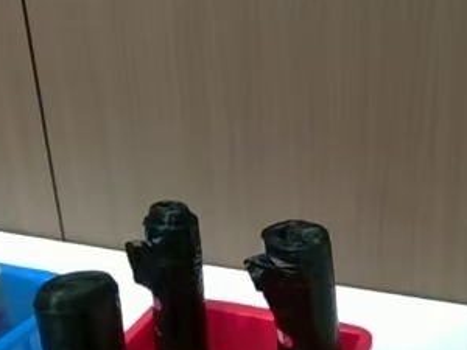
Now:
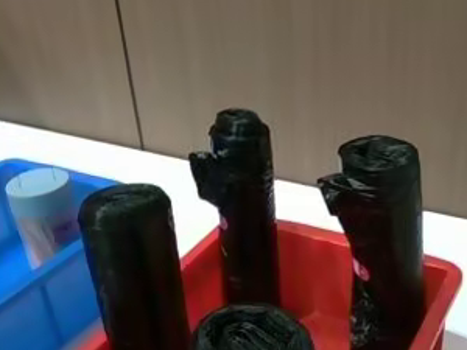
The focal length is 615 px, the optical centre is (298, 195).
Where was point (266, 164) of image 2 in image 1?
[196, 249]
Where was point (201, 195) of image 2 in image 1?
[137, 279]
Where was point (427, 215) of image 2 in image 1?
[338, 288]
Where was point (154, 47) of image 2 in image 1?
[77, 143]
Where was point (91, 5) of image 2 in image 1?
[14, 105]
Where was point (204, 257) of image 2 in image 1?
[139, 337]
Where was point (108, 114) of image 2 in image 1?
[28, 208]
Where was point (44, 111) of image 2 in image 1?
out of view
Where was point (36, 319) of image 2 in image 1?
out of view
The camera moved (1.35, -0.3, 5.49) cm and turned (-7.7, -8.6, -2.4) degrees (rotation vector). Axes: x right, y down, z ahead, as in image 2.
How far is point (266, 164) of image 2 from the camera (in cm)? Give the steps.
Match in image 1: (196, 249)
Lens distortion: small
With the camera's turn undone = (196, 249) rotated by (7.7, 8.6, 2.4) degrees = (289, 164)
Parallax in x = 289 - 266 = 23 px
Pixels from centre = 289 - 298 = -9 px
Depth = (focal length × move right - pixels from centre × move ahead) / parallax = (615 × 1.35 - (-9) × 5.49) / 23 = (830.25 - (-49.41)) / 23 = 879.66 / 23 = 38.2 cm
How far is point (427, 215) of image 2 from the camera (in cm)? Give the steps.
Match in image 1: (338, 288)
Lens distortion: small
With the camera's turn undone = (338, 288) rotated by (7.7, 8.6, 2.4) degrees = (429, 209)
Parallax in y = 209 - 215 = -6 px, too small to triangulate
Depth ≈ 59.2 cm
